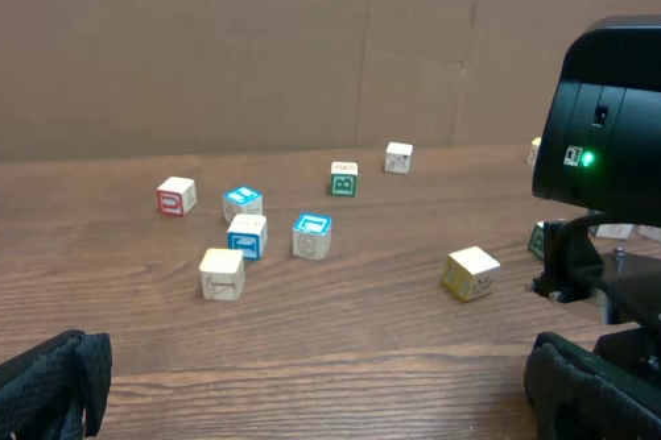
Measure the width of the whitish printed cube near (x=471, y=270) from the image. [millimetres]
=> 43 mm.
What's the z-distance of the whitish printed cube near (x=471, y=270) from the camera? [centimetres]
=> 34.1 cm.
